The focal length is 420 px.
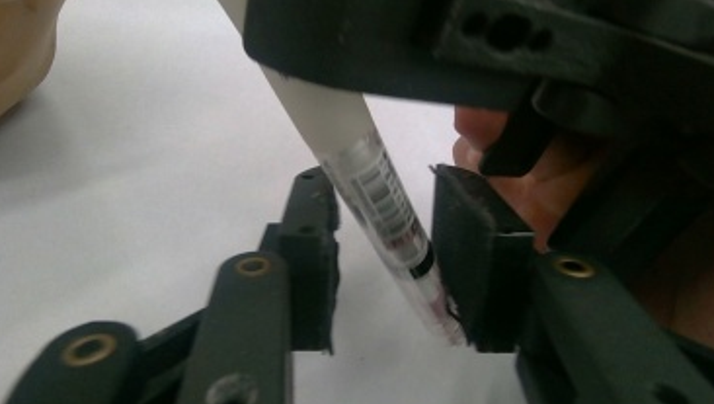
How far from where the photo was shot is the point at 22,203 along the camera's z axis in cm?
12.1

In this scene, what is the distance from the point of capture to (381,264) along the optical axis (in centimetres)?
21.9

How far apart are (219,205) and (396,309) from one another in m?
0.100

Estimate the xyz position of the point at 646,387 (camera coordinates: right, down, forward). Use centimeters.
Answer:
(4.0, 2.6, 6.0)

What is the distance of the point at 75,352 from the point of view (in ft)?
0.210

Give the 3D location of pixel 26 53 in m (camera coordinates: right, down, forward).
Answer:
(-0.083, -0.037, 0.101)

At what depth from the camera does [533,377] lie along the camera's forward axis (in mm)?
88

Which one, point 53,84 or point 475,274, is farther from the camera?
point 53,84

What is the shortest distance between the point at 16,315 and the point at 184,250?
0.168 ft

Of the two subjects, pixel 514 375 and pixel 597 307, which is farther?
pixel 514 375

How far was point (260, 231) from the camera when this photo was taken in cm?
17.7

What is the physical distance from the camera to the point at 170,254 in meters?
0.145

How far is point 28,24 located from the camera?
94 millimetres

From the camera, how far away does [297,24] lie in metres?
0.040

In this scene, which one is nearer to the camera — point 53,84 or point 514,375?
point 53,84

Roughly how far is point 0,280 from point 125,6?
131mm

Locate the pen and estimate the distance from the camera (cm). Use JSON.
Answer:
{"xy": [387, 205], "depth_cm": 6.7}
